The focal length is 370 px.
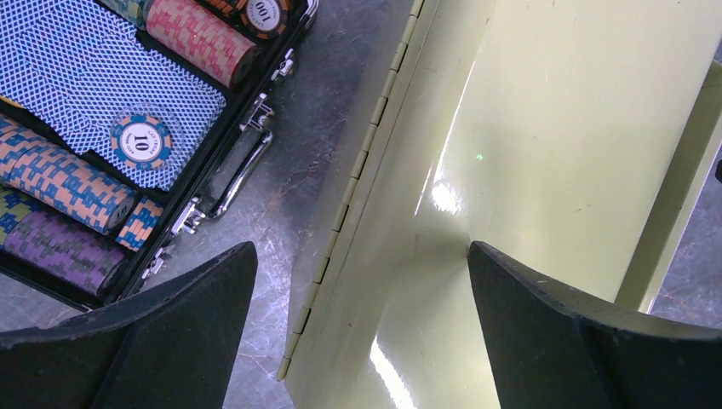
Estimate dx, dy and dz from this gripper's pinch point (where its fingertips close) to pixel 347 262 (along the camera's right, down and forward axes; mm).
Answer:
(-6, 5, 3)

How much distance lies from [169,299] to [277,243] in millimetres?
247

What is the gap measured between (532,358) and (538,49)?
0.390 feet

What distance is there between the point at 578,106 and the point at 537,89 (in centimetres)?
2.4

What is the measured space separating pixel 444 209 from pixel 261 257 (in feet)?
0.750

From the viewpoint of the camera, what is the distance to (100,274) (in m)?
0.265

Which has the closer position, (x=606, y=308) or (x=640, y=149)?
(x=606, y=308)

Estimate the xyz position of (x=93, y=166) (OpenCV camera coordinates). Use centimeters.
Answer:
(-20.2, -2.9, 27.0)

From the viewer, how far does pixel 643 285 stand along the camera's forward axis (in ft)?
0.808

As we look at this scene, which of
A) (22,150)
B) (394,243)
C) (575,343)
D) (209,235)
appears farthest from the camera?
(209,235)

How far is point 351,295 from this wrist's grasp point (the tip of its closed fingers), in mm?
18

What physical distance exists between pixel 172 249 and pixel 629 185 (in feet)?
1.084

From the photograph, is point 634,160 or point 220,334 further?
point 634,160

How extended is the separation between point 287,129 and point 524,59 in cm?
22.0

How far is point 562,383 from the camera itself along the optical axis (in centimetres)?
8.0

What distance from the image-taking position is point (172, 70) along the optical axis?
27.7cm

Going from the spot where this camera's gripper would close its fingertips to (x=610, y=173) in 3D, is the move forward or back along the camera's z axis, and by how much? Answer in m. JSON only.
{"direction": "forward", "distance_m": 0.024}

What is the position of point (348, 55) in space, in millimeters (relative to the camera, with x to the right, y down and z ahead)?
(-16, -132, 324)

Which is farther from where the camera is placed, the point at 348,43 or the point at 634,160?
the point at 348,43

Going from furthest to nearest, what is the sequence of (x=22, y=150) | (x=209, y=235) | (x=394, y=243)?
(x=209, y=235) > (x=22, y=150) > (x=394, y=243)

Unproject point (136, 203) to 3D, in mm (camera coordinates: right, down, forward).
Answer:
(-177, -2, 281)

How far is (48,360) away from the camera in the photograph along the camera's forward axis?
2.02 inches

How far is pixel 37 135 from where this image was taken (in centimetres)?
26.0

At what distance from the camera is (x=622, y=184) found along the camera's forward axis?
17.7 centimetres

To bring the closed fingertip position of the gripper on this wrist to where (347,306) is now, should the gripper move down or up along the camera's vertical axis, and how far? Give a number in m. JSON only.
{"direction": "down", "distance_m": 0.021}

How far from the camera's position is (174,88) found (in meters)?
0.279

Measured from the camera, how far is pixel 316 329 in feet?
0.516
